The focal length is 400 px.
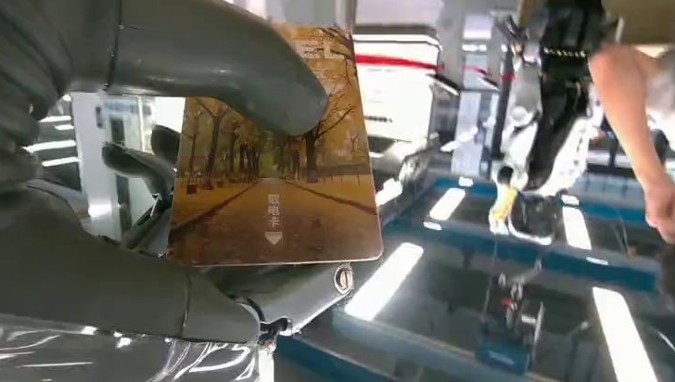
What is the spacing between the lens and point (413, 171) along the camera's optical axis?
518.6cm

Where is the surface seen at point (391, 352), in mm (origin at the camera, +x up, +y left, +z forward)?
(-1057, -349, 2641)

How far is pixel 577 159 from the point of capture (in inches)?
76.32

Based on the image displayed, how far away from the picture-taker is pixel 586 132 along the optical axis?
1.893 meters

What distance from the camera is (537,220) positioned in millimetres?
2054

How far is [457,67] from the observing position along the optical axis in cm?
341.5

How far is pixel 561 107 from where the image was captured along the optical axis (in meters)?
1.852

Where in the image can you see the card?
(279, 163)

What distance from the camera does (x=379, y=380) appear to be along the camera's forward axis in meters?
2.395

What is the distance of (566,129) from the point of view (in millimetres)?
1852

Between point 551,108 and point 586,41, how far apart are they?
303 millimetres

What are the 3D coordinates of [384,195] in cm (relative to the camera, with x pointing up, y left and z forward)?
(-4.9, -54.4, 480.4)
